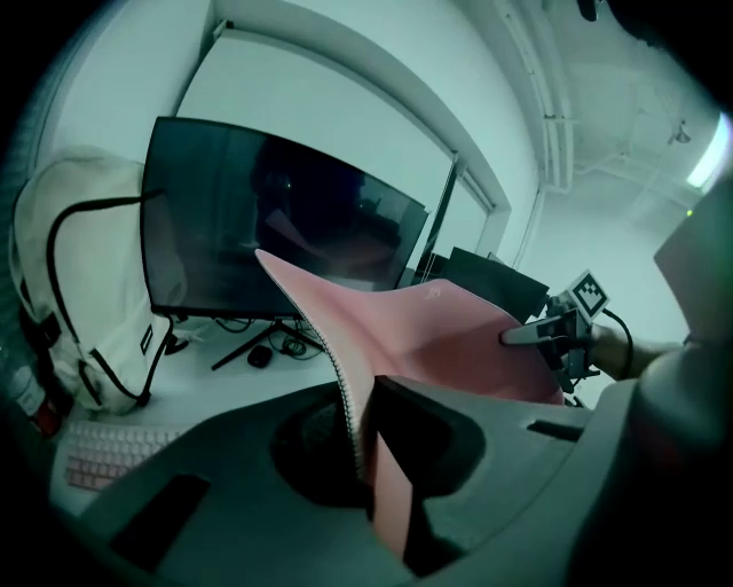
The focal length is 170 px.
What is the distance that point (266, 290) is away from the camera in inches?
13.35

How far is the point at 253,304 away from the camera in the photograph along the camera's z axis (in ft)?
1.113

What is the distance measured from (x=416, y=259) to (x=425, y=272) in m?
0.219

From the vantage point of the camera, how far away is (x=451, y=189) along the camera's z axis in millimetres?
998

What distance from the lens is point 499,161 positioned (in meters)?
0.864

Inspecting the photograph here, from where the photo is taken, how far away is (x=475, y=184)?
1.080 metres

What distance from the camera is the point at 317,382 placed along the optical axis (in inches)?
14.86

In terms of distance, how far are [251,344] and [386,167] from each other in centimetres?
84.3

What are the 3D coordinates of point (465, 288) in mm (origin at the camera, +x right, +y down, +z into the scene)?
(361, -16, 591)

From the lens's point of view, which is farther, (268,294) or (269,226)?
(268,294)

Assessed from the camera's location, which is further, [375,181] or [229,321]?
[229,321]

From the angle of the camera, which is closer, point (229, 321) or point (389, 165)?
point (229, 321)

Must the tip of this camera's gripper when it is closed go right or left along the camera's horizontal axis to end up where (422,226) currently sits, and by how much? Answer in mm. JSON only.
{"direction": "right", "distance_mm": 143}

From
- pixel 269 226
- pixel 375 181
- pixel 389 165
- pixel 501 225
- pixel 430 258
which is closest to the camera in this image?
pixel 269 226

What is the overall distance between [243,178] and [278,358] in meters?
0.400

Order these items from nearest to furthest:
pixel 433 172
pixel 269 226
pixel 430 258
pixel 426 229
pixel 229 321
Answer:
pixel 269 226 < pixel 229 321 < pixel 433 172 < pixel 426 229 < pixel 430 258

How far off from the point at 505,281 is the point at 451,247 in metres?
0.892

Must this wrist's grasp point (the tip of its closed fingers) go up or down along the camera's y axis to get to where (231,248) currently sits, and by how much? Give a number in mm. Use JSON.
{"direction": "up", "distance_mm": 135}

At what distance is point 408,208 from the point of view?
15.76 inches

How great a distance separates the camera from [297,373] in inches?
14.98

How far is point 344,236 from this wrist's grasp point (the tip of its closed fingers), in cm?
31.2

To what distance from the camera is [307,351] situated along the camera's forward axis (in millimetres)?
456

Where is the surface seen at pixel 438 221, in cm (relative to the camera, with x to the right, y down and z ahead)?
(46.7, -47.2, 105.9)

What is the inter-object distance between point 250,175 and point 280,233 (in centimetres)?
11.4

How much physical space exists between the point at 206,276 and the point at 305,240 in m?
0.209

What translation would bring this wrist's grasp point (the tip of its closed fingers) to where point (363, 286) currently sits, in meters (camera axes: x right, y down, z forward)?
(-0.019, -0.071, 0.350)

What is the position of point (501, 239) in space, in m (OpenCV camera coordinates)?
(1.241, -0.501, 1.344)
